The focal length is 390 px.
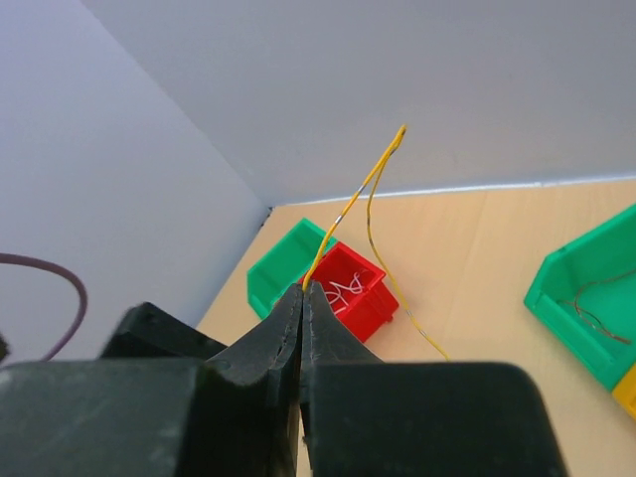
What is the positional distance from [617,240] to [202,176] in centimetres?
73.9

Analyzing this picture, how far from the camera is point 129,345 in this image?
0.209 m

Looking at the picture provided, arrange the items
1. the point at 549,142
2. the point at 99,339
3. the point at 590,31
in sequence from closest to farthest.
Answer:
1. the point at 590,31
2. the point at 549,142
3. the point at 99,339

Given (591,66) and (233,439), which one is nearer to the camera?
(233,439)

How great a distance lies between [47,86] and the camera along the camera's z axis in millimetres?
641

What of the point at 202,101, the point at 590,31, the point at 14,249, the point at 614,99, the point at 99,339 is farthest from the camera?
the point at 202,101

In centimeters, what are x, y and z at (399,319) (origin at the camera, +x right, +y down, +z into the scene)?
(11.1, 10.8, 54.5)

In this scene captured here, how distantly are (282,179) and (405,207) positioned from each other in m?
0.308

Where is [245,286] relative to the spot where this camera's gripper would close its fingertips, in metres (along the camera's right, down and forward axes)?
(-0.144, 0.072, 0.646)

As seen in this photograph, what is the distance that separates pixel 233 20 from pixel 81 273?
1.626ft

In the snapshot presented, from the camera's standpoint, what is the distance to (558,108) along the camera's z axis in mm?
484

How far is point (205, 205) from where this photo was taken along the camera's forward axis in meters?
0.863

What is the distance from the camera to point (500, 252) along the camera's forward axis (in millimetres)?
530

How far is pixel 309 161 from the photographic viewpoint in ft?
2.581

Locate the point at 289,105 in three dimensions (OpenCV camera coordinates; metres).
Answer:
(-0.053, -0.239, 0.691)

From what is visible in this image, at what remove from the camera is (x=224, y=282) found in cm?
90.3

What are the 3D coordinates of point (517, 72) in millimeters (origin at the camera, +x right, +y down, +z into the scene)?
(240, -206, 472)

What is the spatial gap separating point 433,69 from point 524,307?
1.065ft

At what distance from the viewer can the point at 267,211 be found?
3.262ft

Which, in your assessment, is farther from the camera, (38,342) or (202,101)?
(202,101)

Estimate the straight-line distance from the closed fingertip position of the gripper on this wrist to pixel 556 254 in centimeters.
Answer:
35.1

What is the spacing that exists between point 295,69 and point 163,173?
35.3cm

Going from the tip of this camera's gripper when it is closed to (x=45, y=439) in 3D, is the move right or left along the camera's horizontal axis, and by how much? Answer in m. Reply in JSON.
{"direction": "left", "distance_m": 0.016}

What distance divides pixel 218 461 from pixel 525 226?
0.579 metres

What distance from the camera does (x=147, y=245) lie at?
0.771 meters

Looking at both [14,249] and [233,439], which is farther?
[14,249]

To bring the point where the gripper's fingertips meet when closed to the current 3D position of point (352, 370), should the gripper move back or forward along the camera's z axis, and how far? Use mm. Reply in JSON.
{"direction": "back", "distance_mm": 116}
